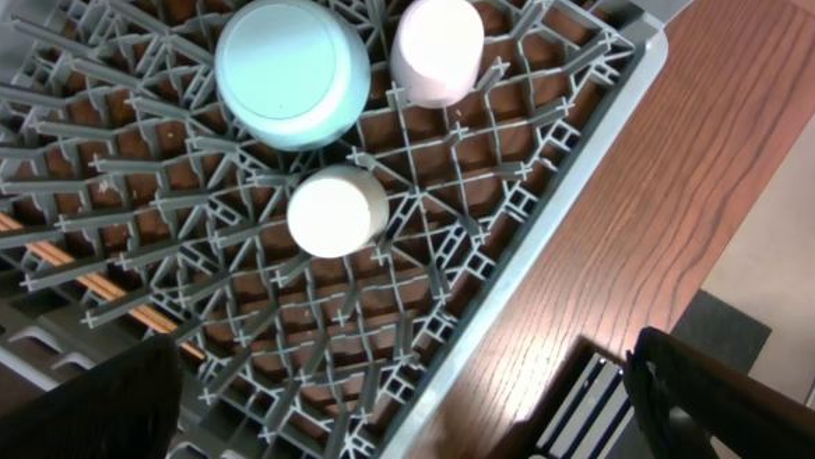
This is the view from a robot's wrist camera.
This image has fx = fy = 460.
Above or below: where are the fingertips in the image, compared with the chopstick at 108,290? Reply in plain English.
In the image, the fingertips are below the chopstick at 108,290.
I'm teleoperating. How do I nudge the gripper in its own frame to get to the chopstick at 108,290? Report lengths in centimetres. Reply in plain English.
In the gripper's own frame, the offset from the fingertips to the chopstick at 108,290 is 26.7cm to the left, 17.2cm down and 27.0cm forward.
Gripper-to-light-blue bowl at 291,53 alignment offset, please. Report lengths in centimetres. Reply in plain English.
7.6cm to the left and 3.5cm up, then it's aligned.
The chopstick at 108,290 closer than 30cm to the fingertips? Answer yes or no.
no
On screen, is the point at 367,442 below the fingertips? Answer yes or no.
Yes.
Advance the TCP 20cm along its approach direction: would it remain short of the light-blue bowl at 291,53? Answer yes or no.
yes
